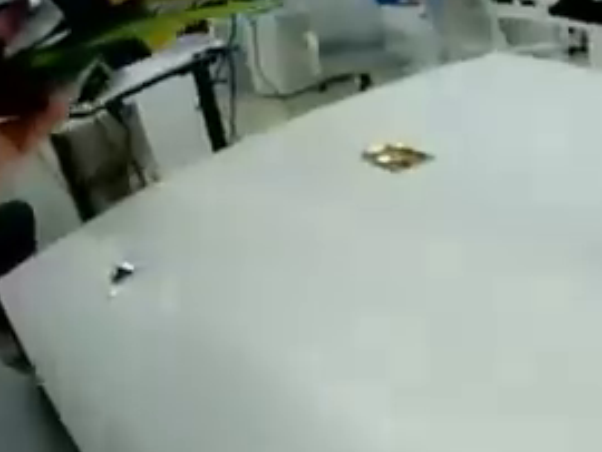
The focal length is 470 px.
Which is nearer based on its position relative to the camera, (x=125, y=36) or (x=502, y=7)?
(x=125, y=36)

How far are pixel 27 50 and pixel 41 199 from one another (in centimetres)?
170.0

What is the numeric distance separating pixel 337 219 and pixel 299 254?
5.8 cm

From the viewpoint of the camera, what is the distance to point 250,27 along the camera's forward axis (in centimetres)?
354.7

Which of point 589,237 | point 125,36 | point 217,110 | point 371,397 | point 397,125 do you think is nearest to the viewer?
point 125,36

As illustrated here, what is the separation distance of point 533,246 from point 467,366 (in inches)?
5.61

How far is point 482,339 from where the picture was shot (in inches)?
10.15

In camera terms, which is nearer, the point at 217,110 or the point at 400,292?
the point at 400,292

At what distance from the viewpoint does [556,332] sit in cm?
25.3

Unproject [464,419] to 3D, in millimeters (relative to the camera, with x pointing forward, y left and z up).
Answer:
(211, -83, -94)

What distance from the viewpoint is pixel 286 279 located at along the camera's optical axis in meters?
0.339

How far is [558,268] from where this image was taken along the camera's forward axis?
1.007 ft

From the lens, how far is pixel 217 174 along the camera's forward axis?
54.3 centimetres

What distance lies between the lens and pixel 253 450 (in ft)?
0.704

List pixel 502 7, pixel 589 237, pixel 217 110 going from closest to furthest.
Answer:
1. pixel 589 237
2. pixel 217 110
3. pixel 502 7

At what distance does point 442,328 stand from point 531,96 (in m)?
0.602

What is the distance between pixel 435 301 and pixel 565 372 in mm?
96

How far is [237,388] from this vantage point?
25.3 cm

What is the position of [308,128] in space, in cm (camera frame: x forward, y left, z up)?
(64.1, -1.0, 13.6)

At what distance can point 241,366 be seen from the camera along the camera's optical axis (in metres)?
0.269

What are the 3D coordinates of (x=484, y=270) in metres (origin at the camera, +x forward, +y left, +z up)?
(0.315, -0.129, -0.028)

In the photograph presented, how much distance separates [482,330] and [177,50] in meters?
0.589

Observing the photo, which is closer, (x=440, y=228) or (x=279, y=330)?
(x=279, y=330)
